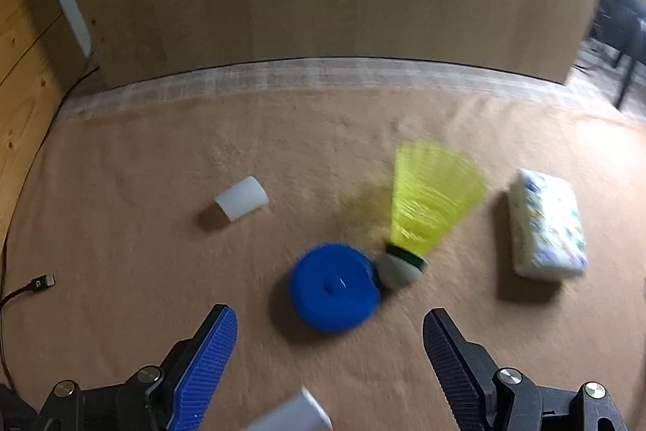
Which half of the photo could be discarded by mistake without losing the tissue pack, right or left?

left

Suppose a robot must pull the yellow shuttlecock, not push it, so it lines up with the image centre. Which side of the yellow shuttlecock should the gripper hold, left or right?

left

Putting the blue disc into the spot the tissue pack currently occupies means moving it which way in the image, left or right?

right

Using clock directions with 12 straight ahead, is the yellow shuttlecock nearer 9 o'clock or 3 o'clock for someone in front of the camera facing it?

9 o'clock

